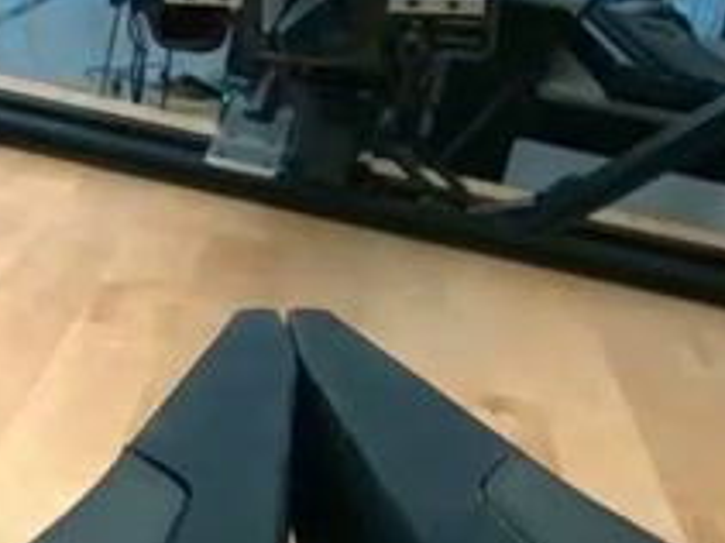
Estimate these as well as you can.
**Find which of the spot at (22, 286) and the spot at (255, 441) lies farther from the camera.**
spot at (22, 286)

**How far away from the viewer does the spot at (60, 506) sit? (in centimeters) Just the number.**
40.5

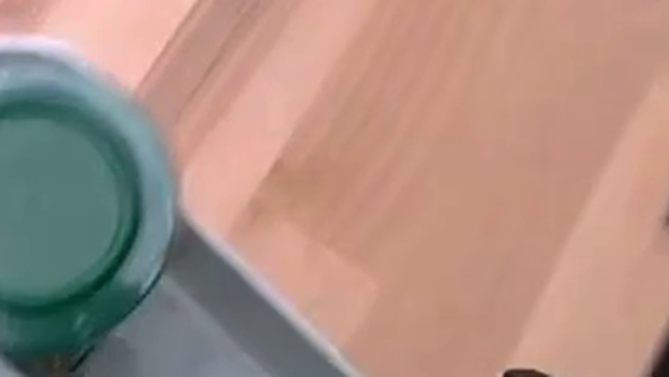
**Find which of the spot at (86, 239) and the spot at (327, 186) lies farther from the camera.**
spot at (327, 186)

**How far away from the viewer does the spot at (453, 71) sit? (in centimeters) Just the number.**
27.1

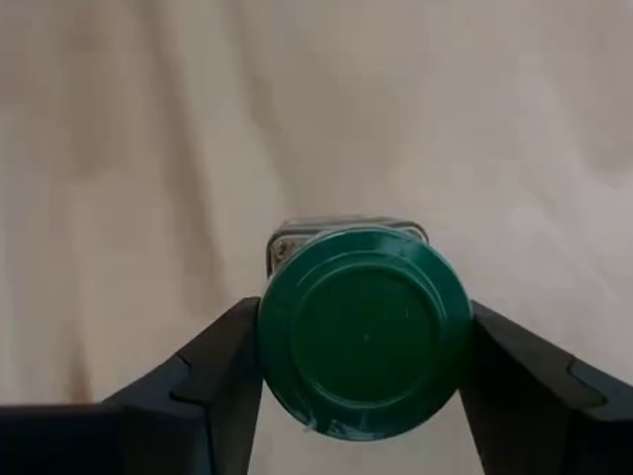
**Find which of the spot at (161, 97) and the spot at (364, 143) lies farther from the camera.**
spot at (161, 97)

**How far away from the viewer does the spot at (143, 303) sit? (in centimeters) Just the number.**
25.2

